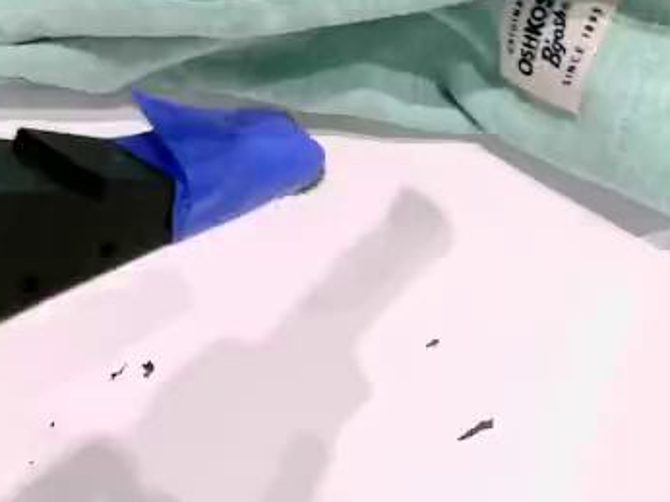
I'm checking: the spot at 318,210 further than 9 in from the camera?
No
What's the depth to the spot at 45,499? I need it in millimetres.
164
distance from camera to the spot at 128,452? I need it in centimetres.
16.0
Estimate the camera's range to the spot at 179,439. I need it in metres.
0.158
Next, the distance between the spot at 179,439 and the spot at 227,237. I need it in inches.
1.6
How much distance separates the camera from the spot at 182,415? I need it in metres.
0.159
